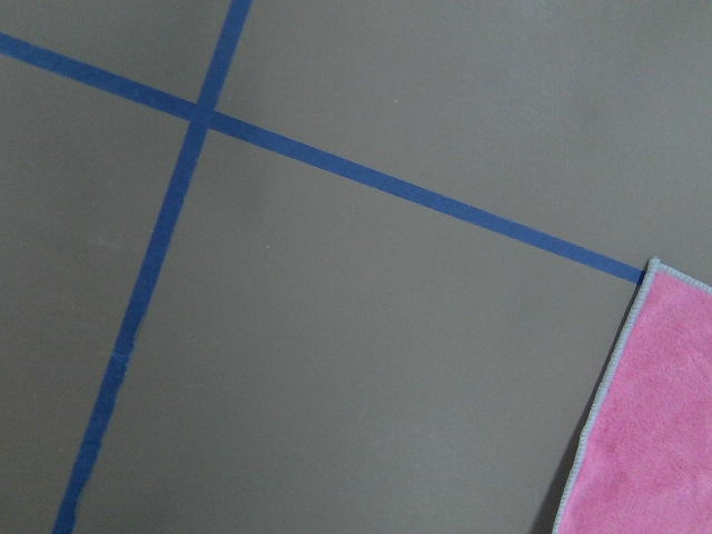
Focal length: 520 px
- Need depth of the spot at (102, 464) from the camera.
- 11.1 in
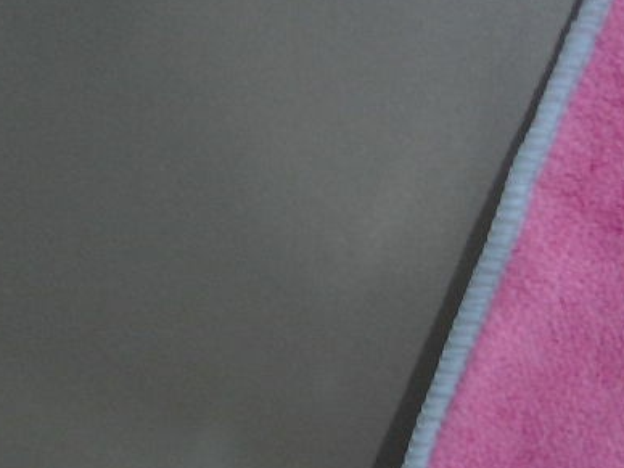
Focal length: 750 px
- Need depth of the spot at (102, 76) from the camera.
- 6.4 in
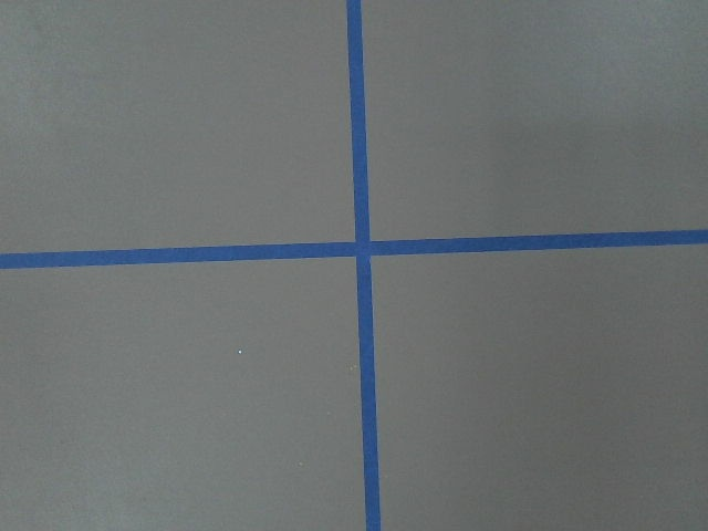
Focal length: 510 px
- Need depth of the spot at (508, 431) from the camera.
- 14.1 in
